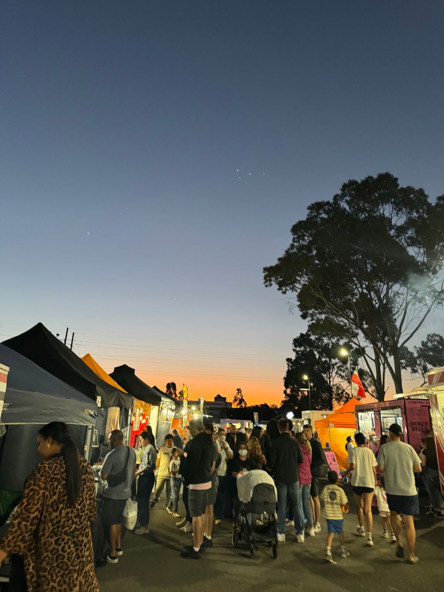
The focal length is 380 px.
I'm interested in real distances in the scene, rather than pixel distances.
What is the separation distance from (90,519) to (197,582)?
2.60m

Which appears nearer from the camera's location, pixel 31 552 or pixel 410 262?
pixel 31 552

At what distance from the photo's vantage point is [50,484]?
2533 millimetres

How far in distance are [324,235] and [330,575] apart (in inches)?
636

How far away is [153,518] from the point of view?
7.93m

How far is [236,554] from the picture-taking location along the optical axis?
18.5 feet

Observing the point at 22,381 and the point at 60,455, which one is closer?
the point at 60,455

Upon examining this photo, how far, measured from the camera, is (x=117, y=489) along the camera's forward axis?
512cm

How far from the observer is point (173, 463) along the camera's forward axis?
8008 millimetres

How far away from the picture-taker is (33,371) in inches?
215

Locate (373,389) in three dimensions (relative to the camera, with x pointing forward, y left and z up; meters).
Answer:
(23.64, -9.37, -5.80)

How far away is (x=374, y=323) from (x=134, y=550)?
49.9ft

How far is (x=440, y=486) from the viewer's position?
884 cm

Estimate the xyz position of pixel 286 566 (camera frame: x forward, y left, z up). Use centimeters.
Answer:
(516, -88, -365)

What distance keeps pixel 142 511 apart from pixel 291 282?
14890mm

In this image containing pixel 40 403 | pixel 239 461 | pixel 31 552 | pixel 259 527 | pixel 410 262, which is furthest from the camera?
pixel 410 262

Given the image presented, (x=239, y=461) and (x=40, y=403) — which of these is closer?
(x=40, y=403)

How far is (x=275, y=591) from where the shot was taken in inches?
170

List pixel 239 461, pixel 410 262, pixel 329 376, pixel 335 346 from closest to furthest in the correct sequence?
1. pixel 239 461
2. pixel 410 262
3. pixel 335 346
4. pixel 329 376

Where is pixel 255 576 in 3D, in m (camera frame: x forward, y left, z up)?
(4.75, -0.42, -3.49)

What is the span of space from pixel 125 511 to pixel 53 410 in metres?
1.89

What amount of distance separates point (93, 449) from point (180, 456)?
3.30 m

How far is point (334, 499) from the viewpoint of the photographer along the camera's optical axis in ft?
18.5
